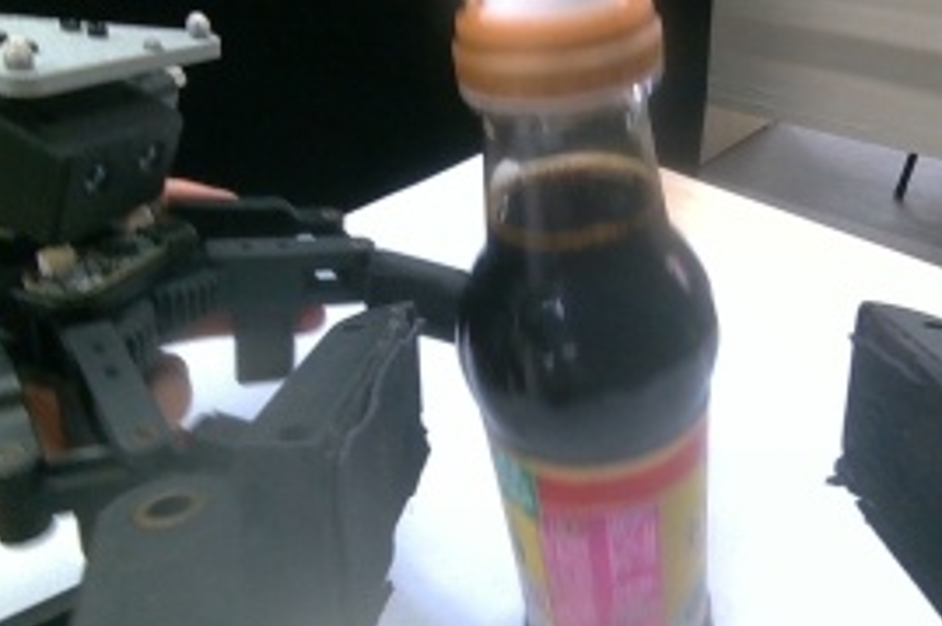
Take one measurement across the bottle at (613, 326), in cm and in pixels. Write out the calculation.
Actual size ~ 6.0 cm
Opposite edges: (460, 328), (715, 325)
Size in pixels = sqrt((715 - 460)**2 + (328 - 325)**2) = 255 px
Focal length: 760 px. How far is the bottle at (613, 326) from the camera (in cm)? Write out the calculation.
Distance = focal length * actual size / size in pixels = 760 * 6.0 / 255 = 17.9 cm
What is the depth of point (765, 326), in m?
0.427
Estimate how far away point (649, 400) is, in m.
0.172
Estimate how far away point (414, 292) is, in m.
0.236
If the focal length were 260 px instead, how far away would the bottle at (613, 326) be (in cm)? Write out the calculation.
Distance = focal length * actual size / size in pixels = 260 * 6.0 / 255 = 6.1 cm
